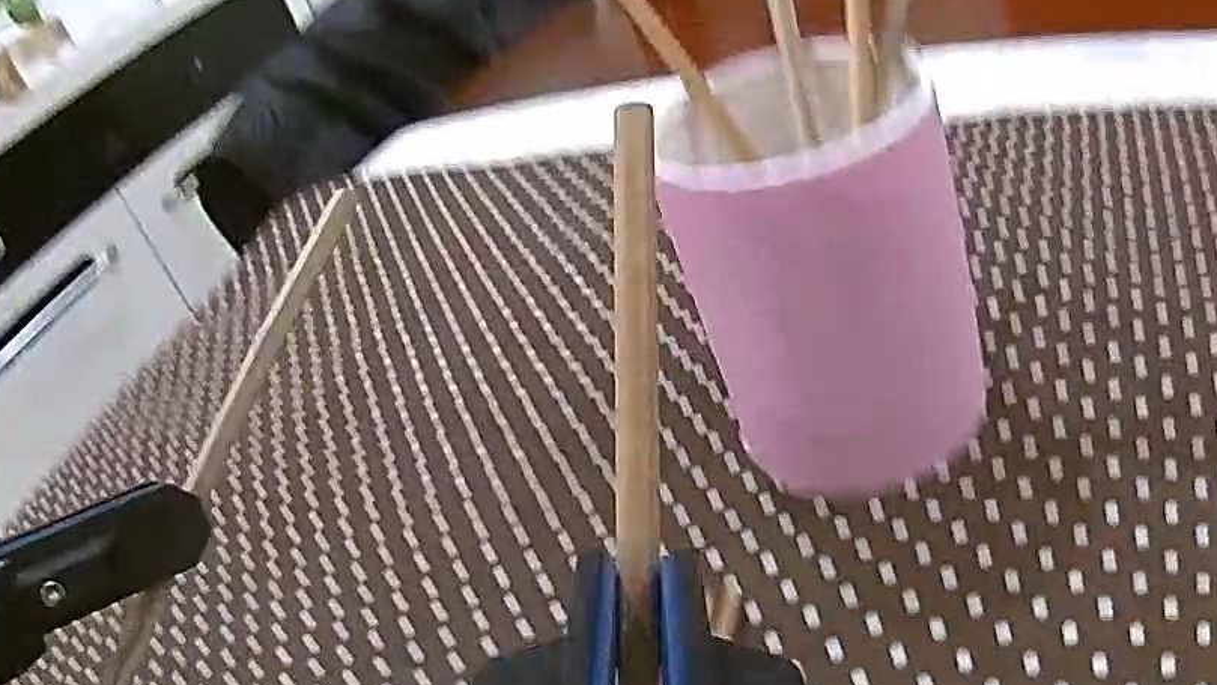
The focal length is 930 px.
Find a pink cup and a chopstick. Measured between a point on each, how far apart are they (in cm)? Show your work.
Pink cup: at (828, 270), depth: about 22.1 cm
Chopstick: at (895, 24), depth: about 23.7 cm
Difference across the image: about 7.3 cm
Depth difference = 23.7 - 22.1 = 1.6 cm
Total distance = sqrt(difference across the image^2 + depth difference^2) = sqrt(7.3^2 + 1.6^2) = 7.5 cm
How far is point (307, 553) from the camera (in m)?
0.33
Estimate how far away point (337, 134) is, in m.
0.73
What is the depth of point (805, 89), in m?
0.26
